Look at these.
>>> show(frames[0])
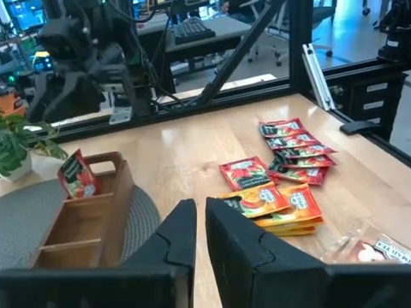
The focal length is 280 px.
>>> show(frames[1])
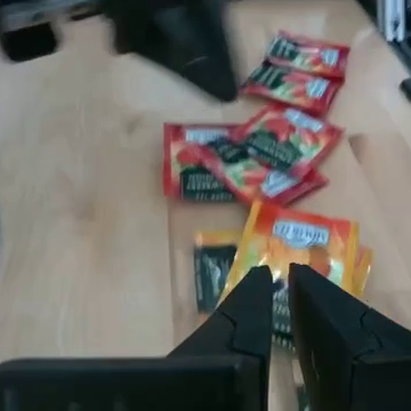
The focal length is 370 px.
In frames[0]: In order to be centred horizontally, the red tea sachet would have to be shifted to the right.
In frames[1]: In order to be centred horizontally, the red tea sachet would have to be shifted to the left.
